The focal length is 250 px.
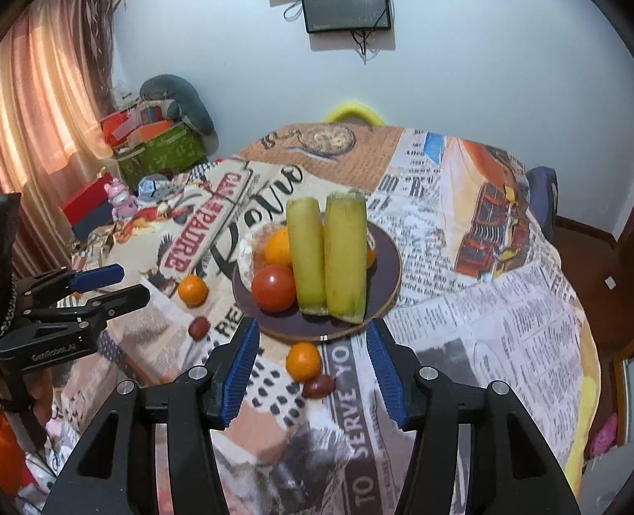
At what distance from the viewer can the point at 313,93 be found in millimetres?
1140

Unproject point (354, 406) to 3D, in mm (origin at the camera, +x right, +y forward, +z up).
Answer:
(33, 189, -126)

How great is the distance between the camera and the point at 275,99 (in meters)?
1.206

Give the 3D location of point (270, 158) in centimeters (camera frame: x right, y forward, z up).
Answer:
(-9.7, 51.0, 21.1)

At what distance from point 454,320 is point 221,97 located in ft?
5.308

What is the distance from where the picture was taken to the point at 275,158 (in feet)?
1.662

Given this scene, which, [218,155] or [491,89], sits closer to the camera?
[491,89]

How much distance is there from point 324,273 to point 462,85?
4.172 feet

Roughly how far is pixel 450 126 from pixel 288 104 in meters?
0.864

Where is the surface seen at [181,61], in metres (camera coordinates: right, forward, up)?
(-0.843, 1.080, 1.249)

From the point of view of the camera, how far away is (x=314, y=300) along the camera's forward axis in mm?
234

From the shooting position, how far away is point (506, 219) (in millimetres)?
327

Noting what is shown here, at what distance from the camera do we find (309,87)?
1.121m

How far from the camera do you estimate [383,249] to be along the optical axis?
294 mm

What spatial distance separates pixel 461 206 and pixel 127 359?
0.517 m

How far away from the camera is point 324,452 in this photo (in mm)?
158

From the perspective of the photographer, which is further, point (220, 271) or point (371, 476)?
point (220, 271)

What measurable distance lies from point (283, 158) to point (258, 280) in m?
0.344

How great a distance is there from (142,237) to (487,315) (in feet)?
1.648

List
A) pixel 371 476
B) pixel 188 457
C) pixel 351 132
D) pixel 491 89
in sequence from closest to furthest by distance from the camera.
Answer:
1. pixel 188 457
2. pixel 371 476
3. pixel 351 132
4. pixel 491 89

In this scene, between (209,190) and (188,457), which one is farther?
(209,190)

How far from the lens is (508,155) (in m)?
0.473

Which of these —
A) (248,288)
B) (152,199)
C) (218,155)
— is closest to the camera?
(248,288)
